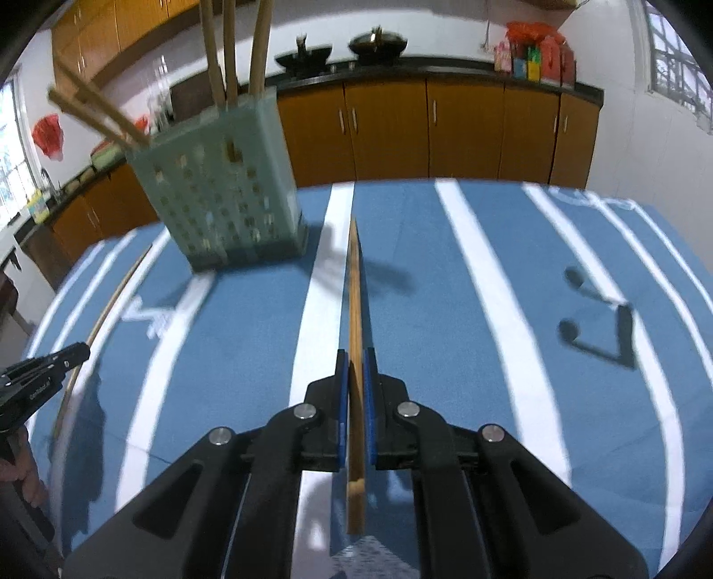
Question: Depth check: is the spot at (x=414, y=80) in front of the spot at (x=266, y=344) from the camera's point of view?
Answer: no

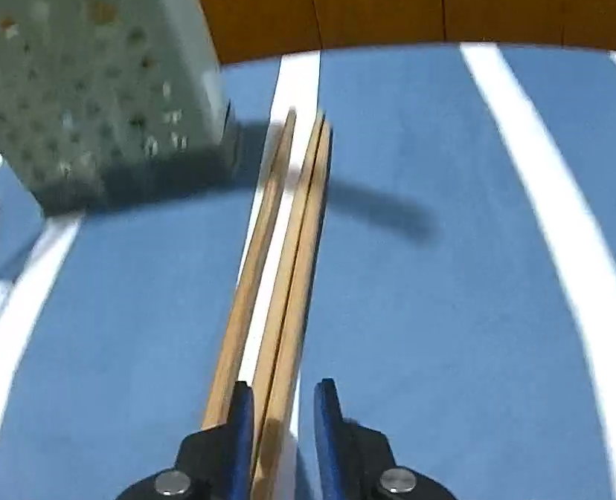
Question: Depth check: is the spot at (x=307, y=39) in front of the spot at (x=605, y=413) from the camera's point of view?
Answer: no

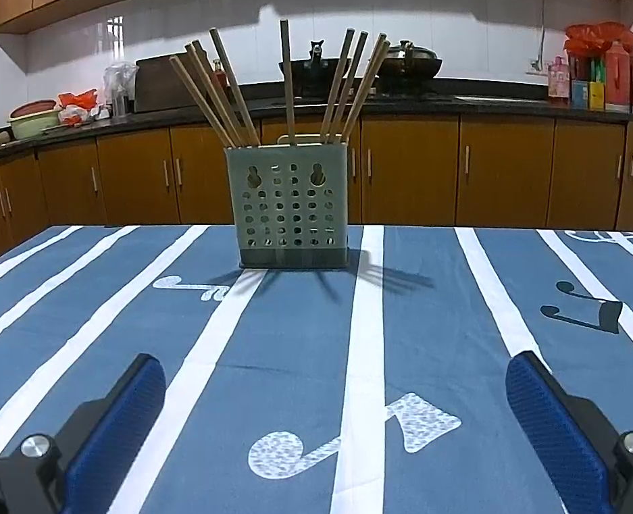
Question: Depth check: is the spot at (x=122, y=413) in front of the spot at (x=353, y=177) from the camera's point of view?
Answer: yes

